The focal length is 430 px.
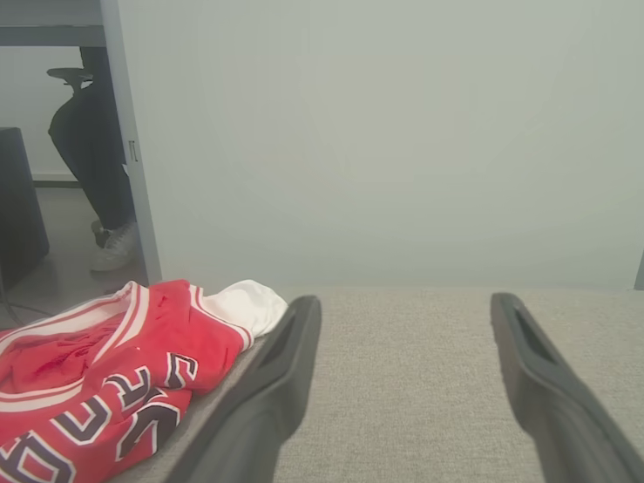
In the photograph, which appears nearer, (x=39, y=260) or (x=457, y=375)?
(x=457, y=375)

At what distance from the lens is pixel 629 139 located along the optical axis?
0.694 meters

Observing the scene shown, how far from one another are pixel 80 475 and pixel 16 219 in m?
1.650

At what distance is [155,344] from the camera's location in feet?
1.115

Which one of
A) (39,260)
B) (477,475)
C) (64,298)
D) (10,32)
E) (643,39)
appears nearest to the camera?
(477,475)

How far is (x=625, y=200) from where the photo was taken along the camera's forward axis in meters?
0.728

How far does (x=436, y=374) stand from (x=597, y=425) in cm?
29.4

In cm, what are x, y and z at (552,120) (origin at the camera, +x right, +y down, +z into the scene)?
(39.9, -21.6, 70.6)

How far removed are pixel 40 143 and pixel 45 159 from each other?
3.74 inches

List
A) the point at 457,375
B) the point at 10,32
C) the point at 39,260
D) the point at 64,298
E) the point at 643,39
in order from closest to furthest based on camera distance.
the point at 457,375 → the point at 643,39 → the point at 10,32 → the point at 64,298 → the point at 39,260

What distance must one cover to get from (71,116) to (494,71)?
1.521 m

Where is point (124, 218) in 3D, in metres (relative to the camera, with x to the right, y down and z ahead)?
(-0.706, -0.079, 1.742)

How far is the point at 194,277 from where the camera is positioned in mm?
896

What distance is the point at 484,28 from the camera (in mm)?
679

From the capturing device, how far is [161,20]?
0.750 meters

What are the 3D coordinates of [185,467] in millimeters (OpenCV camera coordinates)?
(-20, 33, 65)

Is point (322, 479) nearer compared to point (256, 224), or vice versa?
point (322, 479)

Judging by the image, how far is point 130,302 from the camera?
0.411 metres

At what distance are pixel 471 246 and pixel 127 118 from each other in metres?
0.635

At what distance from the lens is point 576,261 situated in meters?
0.777

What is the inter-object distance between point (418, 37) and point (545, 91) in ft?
0.762

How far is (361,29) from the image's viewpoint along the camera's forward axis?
0.709 meters

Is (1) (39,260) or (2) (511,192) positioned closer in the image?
(2) (511,192)
